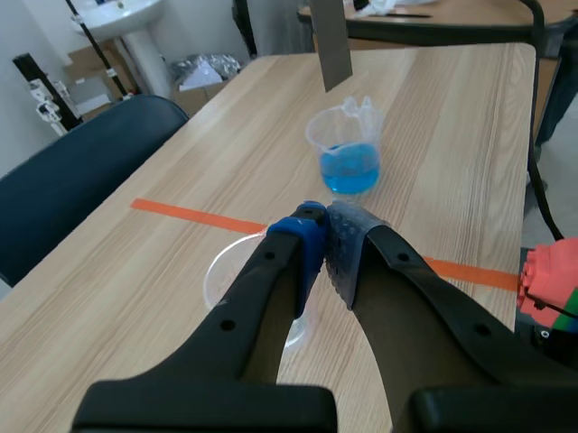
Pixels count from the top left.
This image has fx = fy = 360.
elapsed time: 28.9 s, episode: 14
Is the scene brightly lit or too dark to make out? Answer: The scene is brightly lit and easy to make out.
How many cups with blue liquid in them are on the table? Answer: Just one
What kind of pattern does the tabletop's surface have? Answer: Woodgrain
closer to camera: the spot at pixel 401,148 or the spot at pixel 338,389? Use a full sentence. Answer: In the comparison between the spot at pixel 401,148 and the spot at pixel 338,389, the closer to the camera is the spot at pixel 338,389.
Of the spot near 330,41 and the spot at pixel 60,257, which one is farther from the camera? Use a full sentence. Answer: Comparing the spot at pixel 60,257 with the spot near 330,41, the object at greater depth is the spot at pixel 60,257.
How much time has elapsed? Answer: The elapsed time is 28.9 s.
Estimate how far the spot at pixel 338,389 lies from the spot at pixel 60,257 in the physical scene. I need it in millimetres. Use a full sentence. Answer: The estimated distance from the spot at pixel 338,389 to the spot at pixel 60,257 is 444 millimetres.
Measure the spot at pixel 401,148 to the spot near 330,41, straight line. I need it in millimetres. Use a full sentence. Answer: Measured in 3D, the distance from the spot at pixel 401,148 to the spot near 330,41 is 220 millimetres.
